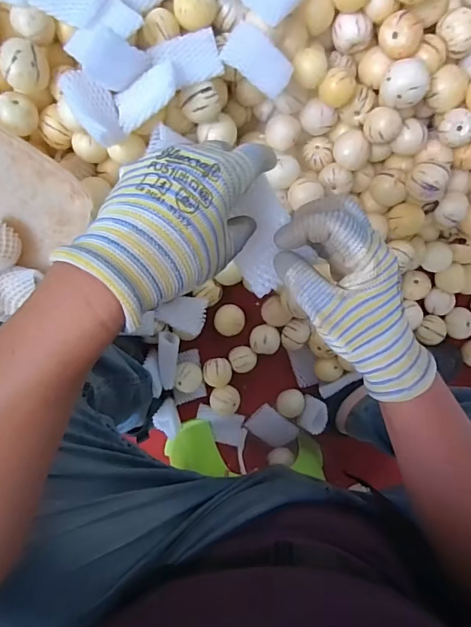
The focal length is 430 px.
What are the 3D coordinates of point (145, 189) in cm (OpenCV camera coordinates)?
(-5.0, -6.9, 23.9)

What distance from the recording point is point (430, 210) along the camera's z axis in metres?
0.657

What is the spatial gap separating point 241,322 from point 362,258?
451 millimetres

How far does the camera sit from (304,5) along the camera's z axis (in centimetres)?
53.7

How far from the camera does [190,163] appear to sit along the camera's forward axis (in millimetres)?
241

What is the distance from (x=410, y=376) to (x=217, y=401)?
0.456 meters

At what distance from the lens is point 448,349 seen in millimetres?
756

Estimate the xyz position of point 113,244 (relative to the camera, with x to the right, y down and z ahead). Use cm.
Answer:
(-6.4, -3.6, 22.4)

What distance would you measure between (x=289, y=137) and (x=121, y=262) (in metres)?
0.485

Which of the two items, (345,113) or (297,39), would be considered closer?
(297,39)

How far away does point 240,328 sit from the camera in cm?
72.8

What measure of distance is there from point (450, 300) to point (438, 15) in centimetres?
42.9

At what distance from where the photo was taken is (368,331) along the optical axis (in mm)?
302

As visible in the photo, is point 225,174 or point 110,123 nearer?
point 225,174

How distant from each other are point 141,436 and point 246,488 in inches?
11.76

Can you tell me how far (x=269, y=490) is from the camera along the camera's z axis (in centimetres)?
42.0

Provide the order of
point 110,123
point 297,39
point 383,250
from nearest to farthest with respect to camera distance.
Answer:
point 383,250 < point 110,123 < point 297,39

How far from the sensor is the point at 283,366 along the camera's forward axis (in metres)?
0.770

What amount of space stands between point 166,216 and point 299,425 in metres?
0.616

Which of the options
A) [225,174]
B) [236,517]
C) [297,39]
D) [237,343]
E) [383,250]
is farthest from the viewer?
[237,343]

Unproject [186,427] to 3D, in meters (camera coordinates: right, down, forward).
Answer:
(-0.086, 0.200, 0.752)

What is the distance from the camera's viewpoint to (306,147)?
66.2 centimetres

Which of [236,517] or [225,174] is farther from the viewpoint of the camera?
[236,517]
